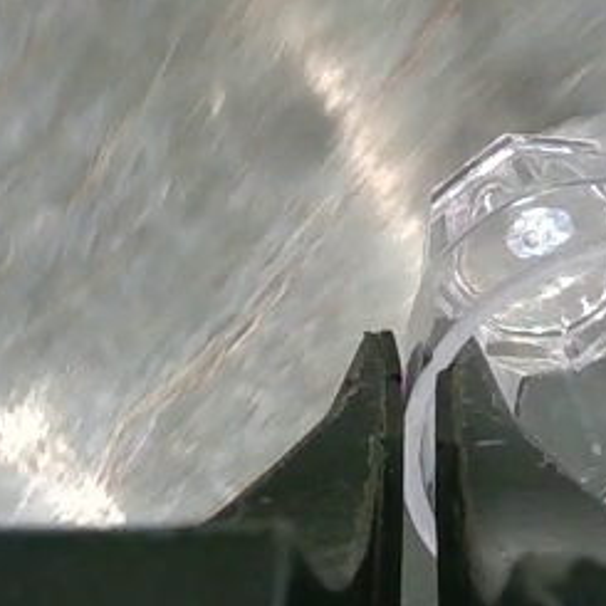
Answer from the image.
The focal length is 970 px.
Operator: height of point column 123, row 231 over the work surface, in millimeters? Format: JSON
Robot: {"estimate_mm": 0}
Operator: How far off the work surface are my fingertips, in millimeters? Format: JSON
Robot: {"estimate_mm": 142}
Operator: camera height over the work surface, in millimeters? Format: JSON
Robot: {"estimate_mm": 276}
